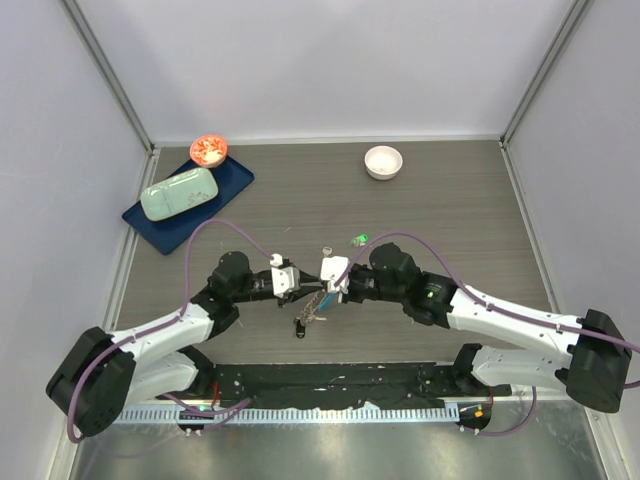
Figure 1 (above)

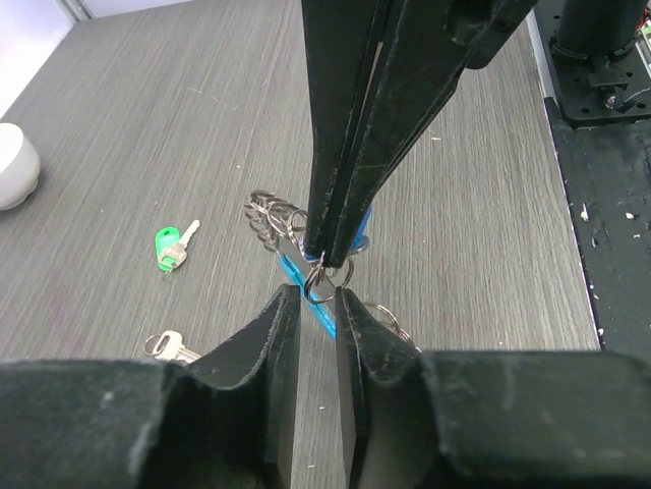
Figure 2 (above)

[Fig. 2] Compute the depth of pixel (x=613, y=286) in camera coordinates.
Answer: 26.3 centimetres.
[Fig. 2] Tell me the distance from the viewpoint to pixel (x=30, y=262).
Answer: 39.5 centimetres.
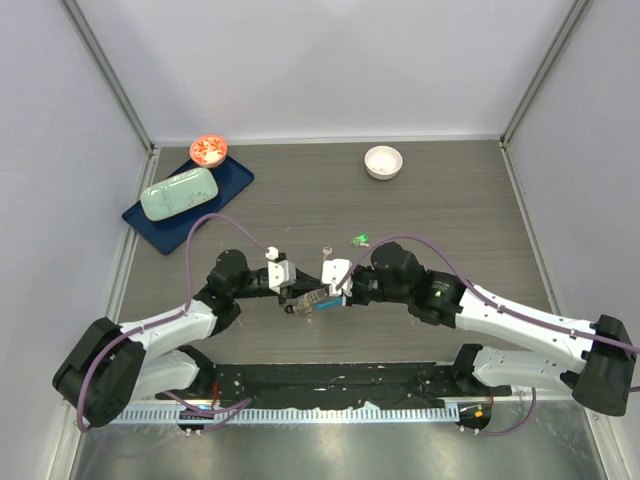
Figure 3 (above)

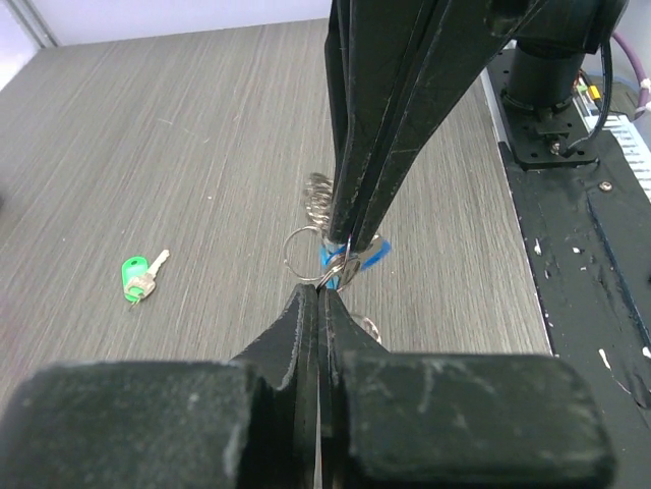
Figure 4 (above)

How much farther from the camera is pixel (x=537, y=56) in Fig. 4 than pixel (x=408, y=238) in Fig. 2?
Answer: 4.7 centimetres.
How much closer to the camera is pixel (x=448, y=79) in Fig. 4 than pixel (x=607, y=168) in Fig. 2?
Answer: 21.4 centimetres.
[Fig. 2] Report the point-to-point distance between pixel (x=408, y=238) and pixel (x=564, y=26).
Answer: 24.9 centimetres.
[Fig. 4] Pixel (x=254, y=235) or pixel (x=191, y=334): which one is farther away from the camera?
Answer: Pixel (x=254, y=235).
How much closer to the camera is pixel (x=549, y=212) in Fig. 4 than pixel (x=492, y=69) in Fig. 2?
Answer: 6.2 centimetres.
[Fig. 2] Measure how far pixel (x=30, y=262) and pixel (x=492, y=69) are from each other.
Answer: 50.3 centimetres.
